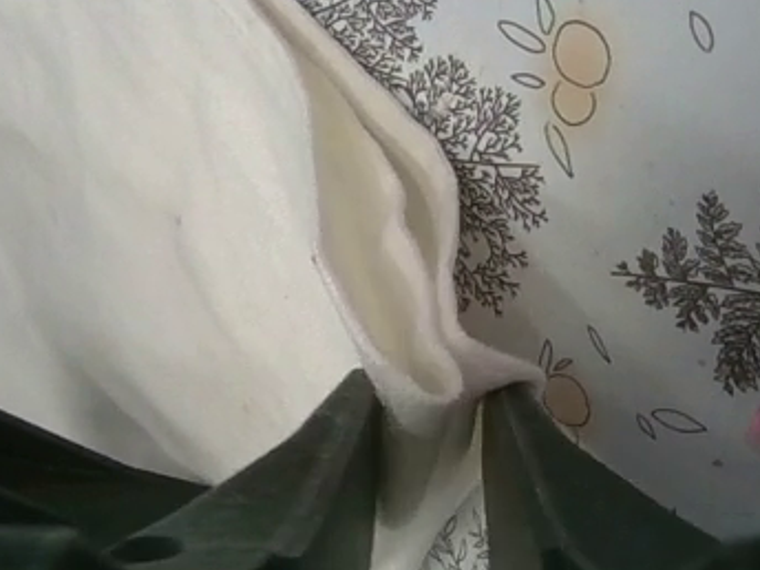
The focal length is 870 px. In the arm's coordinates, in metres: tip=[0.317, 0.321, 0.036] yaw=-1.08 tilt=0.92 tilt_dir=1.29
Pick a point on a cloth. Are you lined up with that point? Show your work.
Cloth: pixel (199, 222)
Where the gripper would land, going straight down: (430, 388)
Offset right in the picture ≈ -0.093 m
Offset up in the picture ≈ 0.012 m
Picture right, in the arm's axes = (cos(yaw), sin(yaw)) = (cos(-1.08), sin(-1.08)) = (0.471, -0.882)
Picture up, in the arm's axes = (-sin(yaw), cos(yaw)) = (0.882, 0.471)
Move = offset right · picture right + offset up · picture up = -0.093 · (0.471, -0.882) + 0.012 · (0.882, 0.471) = (-0.033, 0.088) m
Target = tip + move = (0.317, 0.321) + (-0.033, 0.088) = (0.284, 0.409) m
Length of the move = √((-0.033)² + 0.088²) = 0.094 m
Lined up (within 0.02 m)? 0.094 ≥ 0.02, so no
